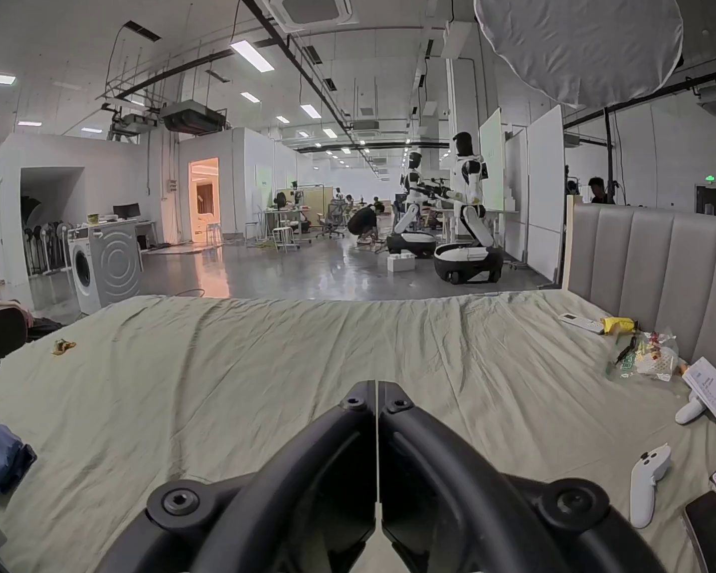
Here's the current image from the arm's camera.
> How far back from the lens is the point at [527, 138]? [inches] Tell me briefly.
The z-distance from the camera to the point at [527, 138] is 106 in.
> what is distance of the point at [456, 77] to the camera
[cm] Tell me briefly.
From the viewpoint of this photo, the point at [456, 77] is 475 cm away.
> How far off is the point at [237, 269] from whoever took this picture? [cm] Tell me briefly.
In camera coordinates, the point at [237, 269] has a depth of 416 cm.
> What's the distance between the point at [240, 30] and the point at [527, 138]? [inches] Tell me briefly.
The real-world distance between the point at [240, 30] and the point at [527, 138] is approximately 198 in.
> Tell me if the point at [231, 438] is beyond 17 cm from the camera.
Yes
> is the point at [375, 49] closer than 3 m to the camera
No
